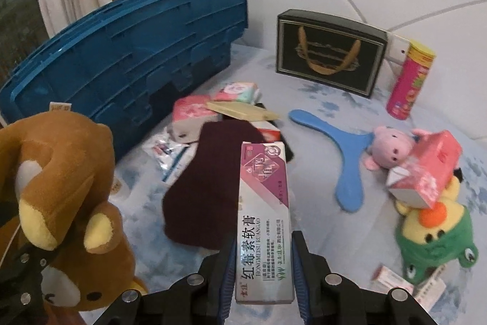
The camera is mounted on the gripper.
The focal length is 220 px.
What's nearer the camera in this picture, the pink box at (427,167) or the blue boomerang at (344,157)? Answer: The pink box, it seems.
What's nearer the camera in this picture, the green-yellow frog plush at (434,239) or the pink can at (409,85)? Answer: The green-yellow frog plush, it seems.
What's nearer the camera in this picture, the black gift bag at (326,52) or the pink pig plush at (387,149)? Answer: The pink pig plush, it seems.
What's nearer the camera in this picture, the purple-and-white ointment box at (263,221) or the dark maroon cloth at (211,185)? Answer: The purple-and-white ointment box, it seems.
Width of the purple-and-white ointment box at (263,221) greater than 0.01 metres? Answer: yes
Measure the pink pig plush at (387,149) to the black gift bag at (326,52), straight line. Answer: Roughly 30.9 centimetres.
